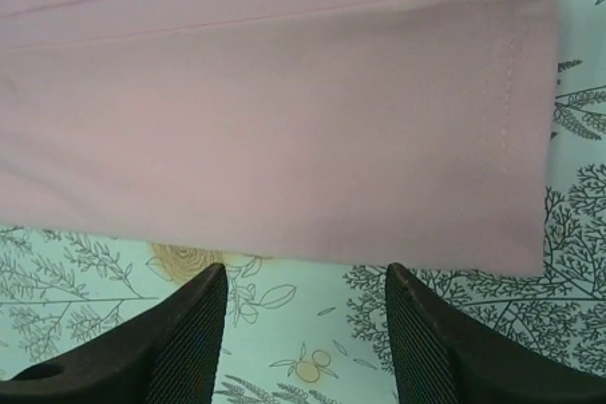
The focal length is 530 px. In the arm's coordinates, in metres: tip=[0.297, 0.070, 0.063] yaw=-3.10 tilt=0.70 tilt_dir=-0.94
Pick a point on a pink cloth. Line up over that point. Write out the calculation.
Pink cloth: pixel (289, 68)
Going straight down, the gripper lands at: (367, 220)
Offset right in the image ≈ -0.032 m
Offset up in the image ≈ 0.053 m
Image right, in the arm's axes = (cos(yaw), sin(yaw)) = (cos(-3.10), sin(-3.10)) = (-0.999, -0.042)
Image up, in the arm's axes = (-sin(yaw), cos(yaw)) = (0.042, -0.999)
Move = offset right * image right + offset up * image up = -0.032 * (-0.999, -0.042) + 0.053 * (0.042, -0.999) = (0.034, -0.052) m
New position = tip + move = (0.297, 0.070) + (0.034, -0.052) = (0.331, 0.018) m
Distance to move = sqrt(0.034^2 + (-0.052)^2) = 0.062 m
Lined up to begin with (within 0.02 m)? 0.062 >= 0.02, so no
